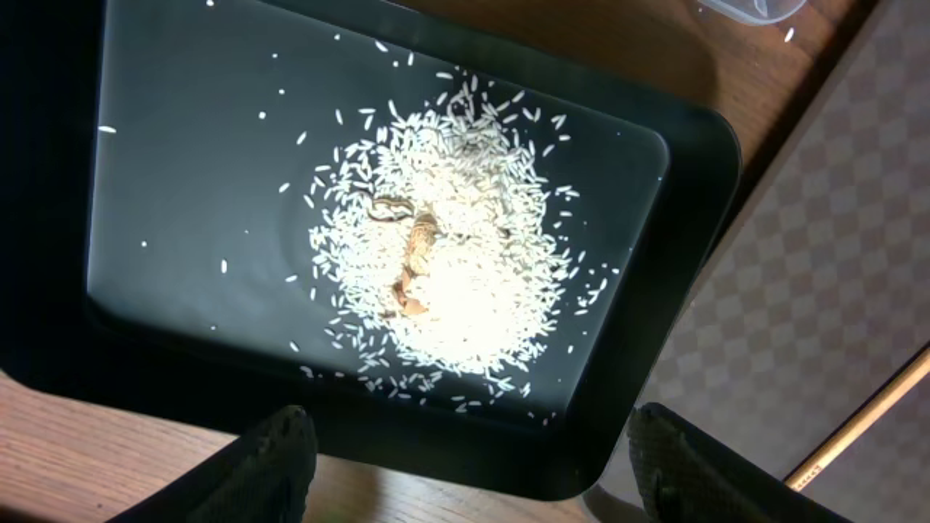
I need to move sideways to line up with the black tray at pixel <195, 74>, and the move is 11.4 cm left.
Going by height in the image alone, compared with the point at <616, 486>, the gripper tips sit higher.
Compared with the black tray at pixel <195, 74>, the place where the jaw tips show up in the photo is lower.
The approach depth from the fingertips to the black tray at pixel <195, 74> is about 14.0 cm.
